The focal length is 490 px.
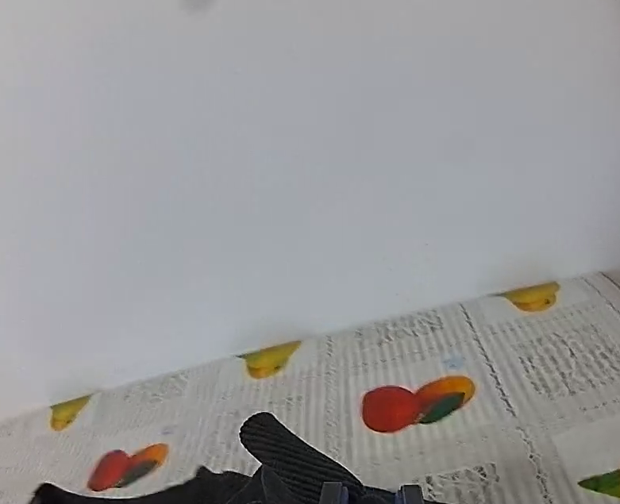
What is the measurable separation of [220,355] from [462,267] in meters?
0.255

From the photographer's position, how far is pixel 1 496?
0.373 m

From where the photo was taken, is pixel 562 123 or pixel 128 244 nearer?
pixel 562 123

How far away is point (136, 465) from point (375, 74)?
385 millimetres

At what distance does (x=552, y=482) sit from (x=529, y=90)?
33.1 centimetres

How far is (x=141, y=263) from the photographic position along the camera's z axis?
45.4 centimetres

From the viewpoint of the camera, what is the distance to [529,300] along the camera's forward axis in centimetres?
41.6

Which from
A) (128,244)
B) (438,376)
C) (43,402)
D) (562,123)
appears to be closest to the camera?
(438,376)

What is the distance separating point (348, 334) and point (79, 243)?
11.10 inches

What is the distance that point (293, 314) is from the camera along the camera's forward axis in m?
0.466

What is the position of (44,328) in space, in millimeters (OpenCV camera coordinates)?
(-294, 67, 476)

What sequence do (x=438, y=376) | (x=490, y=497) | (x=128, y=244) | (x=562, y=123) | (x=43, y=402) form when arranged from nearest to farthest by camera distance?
(x=490, y=497), (x=438, y=376), (x=562, y=123), (x=128, y=244), (x=43, y=402)

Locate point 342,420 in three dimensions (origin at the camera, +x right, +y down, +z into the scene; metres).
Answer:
(0.023, 0.123, 0.341)

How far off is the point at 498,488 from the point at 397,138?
0.964ft

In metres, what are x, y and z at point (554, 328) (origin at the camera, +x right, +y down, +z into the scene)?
(0.203, 0.057, 0.366)

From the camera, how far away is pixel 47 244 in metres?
0.447

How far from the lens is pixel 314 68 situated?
397 mm

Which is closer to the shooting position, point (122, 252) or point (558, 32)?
point (558, 32)

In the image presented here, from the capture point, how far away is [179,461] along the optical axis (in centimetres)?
35.1

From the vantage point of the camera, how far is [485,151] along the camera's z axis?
1.357ft

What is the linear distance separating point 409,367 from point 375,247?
4.70 inches

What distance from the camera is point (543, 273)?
446 millimetres

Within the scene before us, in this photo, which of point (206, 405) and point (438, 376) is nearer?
point (438, 376)
